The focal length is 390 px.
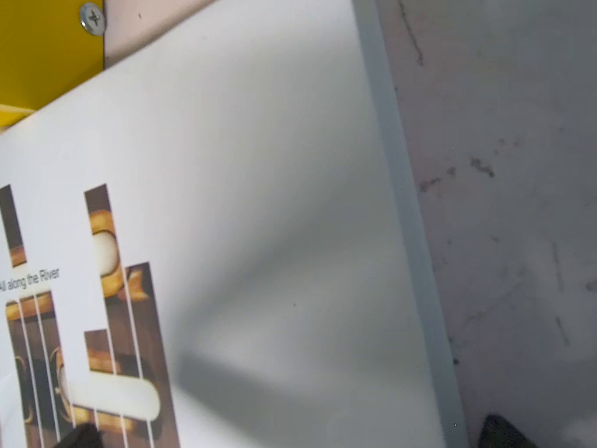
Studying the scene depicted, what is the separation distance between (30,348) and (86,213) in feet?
0.219

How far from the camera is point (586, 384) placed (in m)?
0.087

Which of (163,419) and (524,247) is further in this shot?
(163,419)

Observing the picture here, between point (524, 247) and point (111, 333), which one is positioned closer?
point (524, 247)

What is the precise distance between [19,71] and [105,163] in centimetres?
4.4

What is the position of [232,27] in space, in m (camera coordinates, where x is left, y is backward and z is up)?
(0.016, -0.093, 0.044)

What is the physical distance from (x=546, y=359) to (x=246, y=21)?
0.323ft

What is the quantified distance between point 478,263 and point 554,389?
3.0 cm

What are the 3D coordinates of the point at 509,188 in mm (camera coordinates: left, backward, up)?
(-47, -91, 7)

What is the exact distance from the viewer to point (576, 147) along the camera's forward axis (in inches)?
3.33

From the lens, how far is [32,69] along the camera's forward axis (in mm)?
128

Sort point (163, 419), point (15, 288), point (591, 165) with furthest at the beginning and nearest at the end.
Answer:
1. point (15, 288)
2. point (163, 419)
3. point (591, 165)

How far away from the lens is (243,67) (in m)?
0.092

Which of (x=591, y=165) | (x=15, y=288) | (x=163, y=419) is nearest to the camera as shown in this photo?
(x=591, y=165)

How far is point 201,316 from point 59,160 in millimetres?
74

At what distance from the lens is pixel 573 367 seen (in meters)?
0.088

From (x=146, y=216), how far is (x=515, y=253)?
0.310ft

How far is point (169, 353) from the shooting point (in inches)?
4.40

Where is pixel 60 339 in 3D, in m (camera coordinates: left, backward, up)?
(0.086, -0.140, -0.039)

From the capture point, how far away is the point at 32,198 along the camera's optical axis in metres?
0.138

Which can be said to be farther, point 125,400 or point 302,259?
point 125,400

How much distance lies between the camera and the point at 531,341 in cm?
9.1

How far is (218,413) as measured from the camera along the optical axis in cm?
10.5
